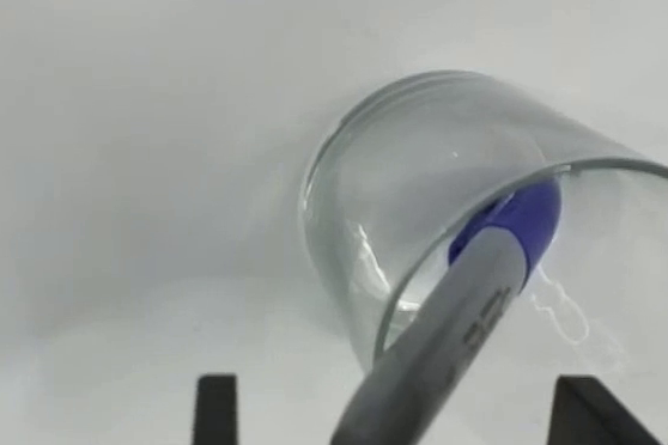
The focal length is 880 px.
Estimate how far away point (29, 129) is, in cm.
23.6
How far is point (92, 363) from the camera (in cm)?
27.6
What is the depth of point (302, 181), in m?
0.25
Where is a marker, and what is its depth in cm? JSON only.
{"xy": [505, 237], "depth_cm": 21.5}
